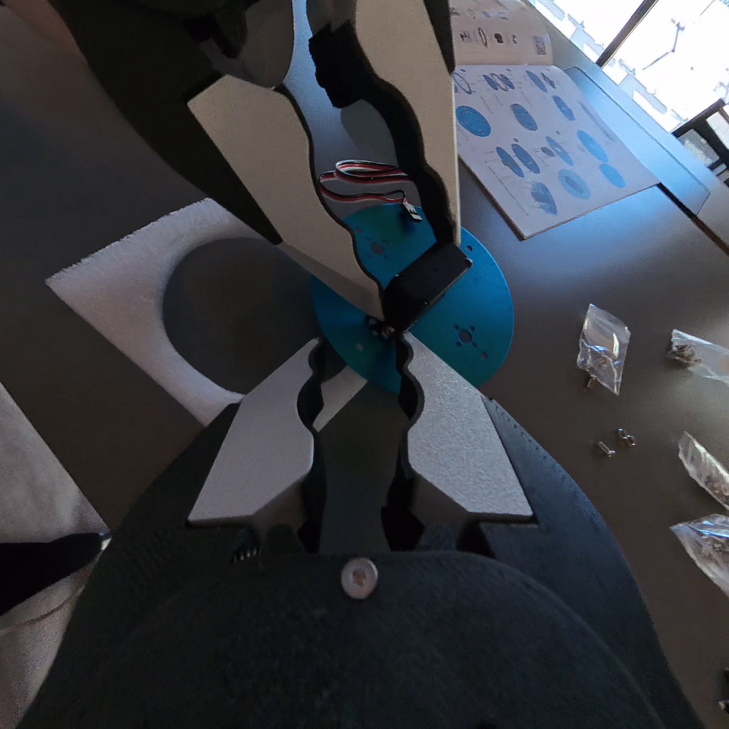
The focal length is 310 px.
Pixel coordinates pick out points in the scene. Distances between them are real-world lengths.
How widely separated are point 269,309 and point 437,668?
5.97 inches

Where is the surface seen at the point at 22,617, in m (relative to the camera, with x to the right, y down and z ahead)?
(-0.114, 0.084, 0.102)

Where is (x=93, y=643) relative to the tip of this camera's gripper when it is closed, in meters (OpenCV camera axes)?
(-0.040, 0.056, -0.107)

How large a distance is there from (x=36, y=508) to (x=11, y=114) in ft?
0.646

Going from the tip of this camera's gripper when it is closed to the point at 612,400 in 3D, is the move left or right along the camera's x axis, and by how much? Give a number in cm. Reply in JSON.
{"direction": "right", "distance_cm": 17.6}

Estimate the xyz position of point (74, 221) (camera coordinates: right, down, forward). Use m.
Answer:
(-0.141, -0.069, 0.148)

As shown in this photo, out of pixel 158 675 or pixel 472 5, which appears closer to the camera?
pixel 158 675

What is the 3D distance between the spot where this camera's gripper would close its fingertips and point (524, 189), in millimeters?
244

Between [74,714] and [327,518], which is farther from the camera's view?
[327,518]

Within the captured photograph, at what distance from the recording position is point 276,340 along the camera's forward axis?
0.157 metres

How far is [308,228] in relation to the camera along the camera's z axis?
10.5cm

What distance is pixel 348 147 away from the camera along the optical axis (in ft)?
0.746

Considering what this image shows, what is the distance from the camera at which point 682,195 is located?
384mm

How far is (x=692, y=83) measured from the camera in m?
2.198

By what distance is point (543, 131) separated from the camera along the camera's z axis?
33.2 cm

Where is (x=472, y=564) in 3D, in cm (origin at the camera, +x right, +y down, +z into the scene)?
(1.8, 3.4, 5.2)

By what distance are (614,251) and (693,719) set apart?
0.350 meters

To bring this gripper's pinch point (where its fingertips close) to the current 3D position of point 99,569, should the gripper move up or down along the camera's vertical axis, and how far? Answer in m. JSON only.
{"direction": "down", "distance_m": 0.050}

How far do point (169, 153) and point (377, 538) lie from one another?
0.157 metres

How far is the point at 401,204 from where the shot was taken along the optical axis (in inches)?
7.14

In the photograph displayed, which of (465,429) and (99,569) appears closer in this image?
(99,569)

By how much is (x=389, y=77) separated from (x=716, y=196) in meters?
0.589

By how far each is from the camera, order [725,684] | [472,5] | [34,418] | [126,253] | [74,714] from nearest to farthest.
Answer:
[74,714] → [34,418] → [126,253] → [725,684] → [472,5]

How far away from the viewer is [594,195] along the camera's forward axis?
0.314 m

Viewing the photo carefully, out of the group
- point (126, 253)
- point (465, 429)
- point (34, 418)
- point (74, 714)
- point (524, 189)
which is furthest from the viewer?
point (524, 189)

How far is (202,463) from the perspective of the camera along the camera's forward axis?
0.074 metres
